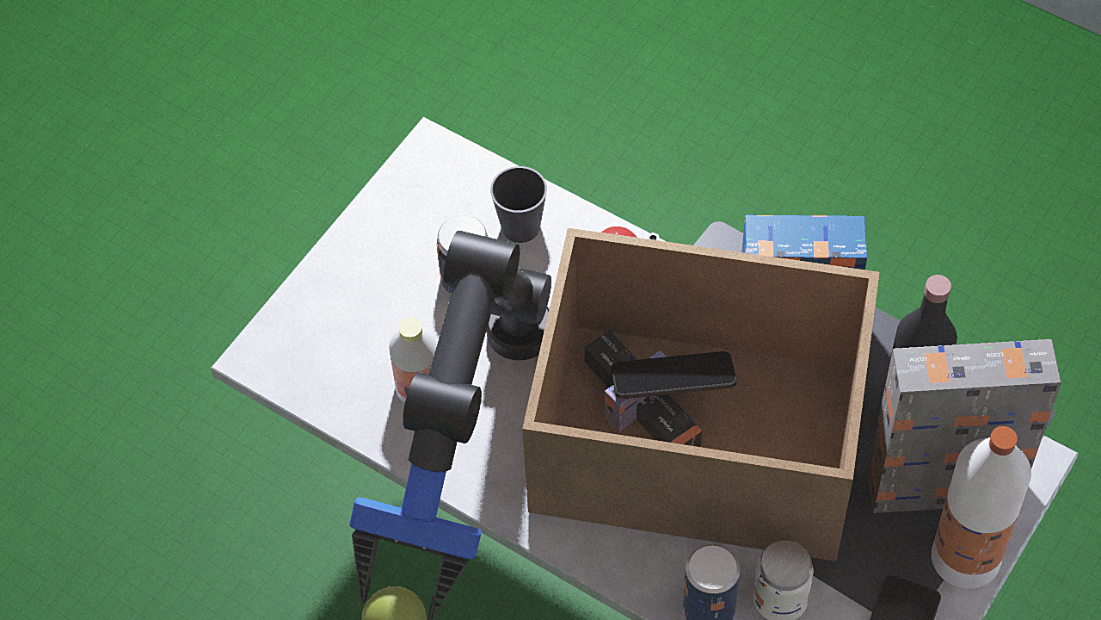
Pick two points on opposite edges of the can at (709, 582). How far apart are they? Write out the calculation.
Physical span ≈ 6.4 cm
Opposite edges: (685, 581), (738, 584)
Span in pixels = √((738 - 685)² + (584 - 581)²) = 53 px
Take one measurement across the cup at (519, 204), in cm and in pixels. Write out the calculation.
Physical span ≈ 7.0 cm
Opposite edges: (494, 204), (544, 204)
Span in pixels = 544 - 494 = 50 px
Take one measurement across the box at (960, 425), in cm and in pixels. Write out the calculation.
Physical span ≈ 20.8 cm
Opposite edges: (876, 431), (1047, 420)
Span in pixels = √((1047 - 876)² + (431 - 420)²) = 171 px
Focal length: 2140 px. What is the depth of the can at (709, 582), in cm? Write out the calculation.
Distance from the camera = focal length × physical span / span in pixels = 2140 × 6.4 / 53 = 258.4 cm
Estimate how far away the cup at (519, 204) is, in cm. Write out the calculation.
Distance from the camera = focal length × physical span / span in pixels = 2140 × 7.0 / 50 = 299.6 cm
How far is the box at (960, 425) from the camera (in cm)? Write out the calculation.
Distance from the camera = focal length × physical span / span in pixels = 2140 × 20.8 / 171 = 260.3 cm
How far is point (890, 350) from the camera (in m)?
2.894
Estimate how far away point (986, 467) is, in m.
2.489
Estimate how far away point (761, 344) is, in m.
2.872
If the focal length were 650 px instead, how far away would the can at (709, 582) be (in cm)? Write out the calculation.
Distance from the camera = focal length × physical span / span in pixels = 650 × 6.4 / 53 = 78.5 cm
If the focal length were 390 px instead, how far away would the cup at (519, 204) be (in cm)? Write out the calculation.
Distance from the camera = focal length × physical span / span in pixels = 390 × 7.0 / 50 = 54.6 cm
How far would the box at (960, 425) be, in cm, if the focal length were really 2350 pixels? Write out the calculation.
Distance from the camera = focal length × physical span / span in pixels = 2350 × 20.8 / 171 = 285.8 cm
